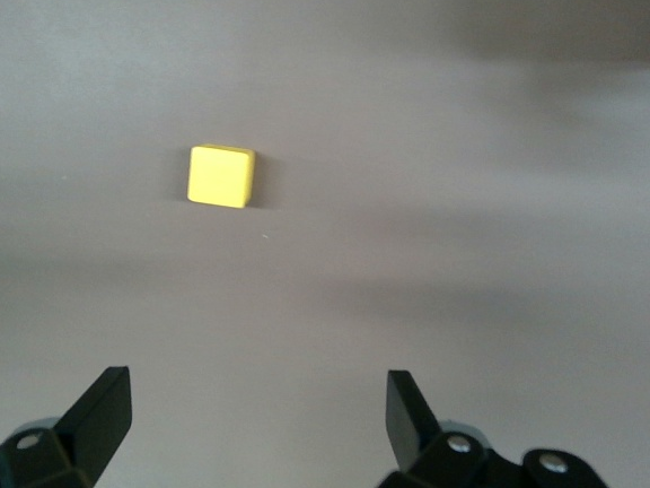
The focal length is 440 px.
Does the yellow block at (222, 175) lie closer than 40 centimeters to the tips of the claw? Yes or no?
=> yes
